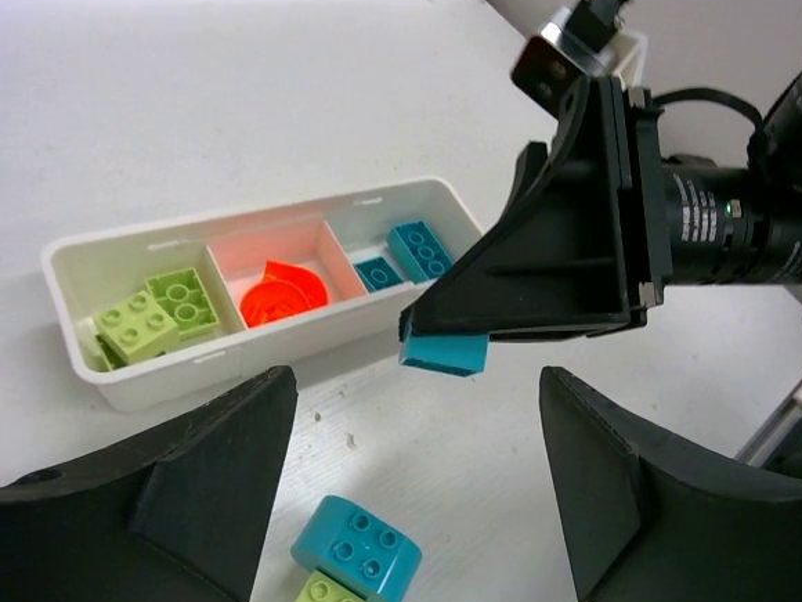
Prompt: Turn this photo upside down. Is the gripper then to the right or left of the cyan-blue lego at (346, 543)?
Response: Left.

Prompt: If the gripper slid straight sideways into the cyan-blue lego at (346, 543), which side of the cyan-blue lego at (346, 543), as the camera sees it, would not take the hit, left or right?
Response: Left.

